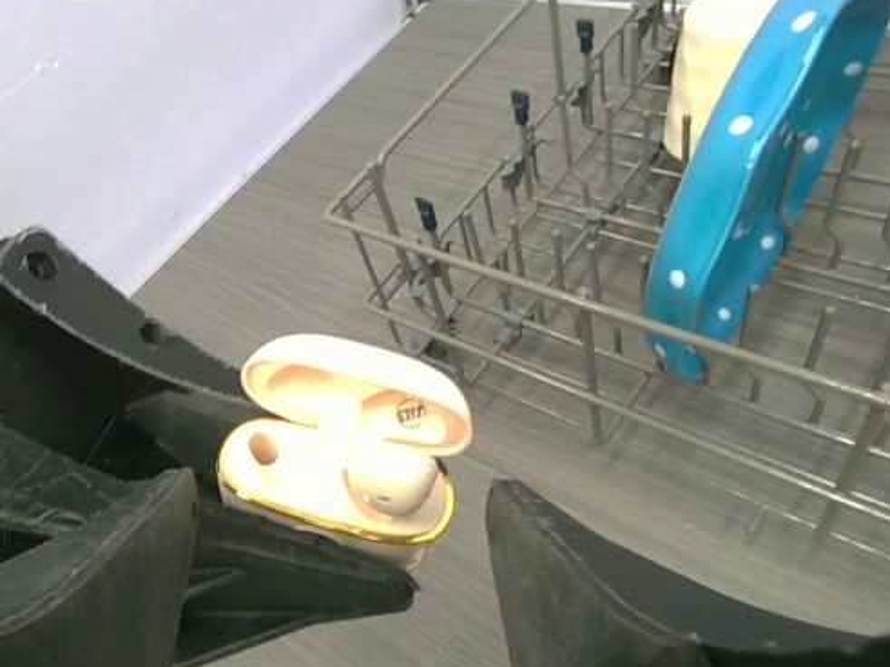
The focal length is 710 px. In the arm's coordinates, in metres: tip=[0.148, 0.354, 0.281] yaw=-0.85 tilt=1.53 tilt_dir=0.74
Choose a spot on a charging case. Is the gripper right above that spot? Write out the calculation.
Charging case: pixel (345, 492)
Where the gripper would land: (340, 503)
Gap right in the image ≈ 0.001 m
Gap up in the image ≈ 0.003 m
Image right, in the arm's axes = (cos(yaw), sin(yaw)) = (cos(-0.85), sin(-0.85)) = (0.660, -0.751)
Image up, in the arm's axes = (-sin(yaw), cos(yaw)) = (0.751, 0.660)
Move = gap right × image right + gap up × image up = 0.001 × (0.660, -0.751) + 0.003 × (0.751, 0.660) = (0.003, 0.001) m
New position = tip + move = (0.148, 0.354) + (0.003, 0.001) = (0.151, 0.355) m
Length of the move = √(0.003² + 0.001²) = 0.003 m
Lined up (within 0.02 m)? 0.003 < 0.02, so yes
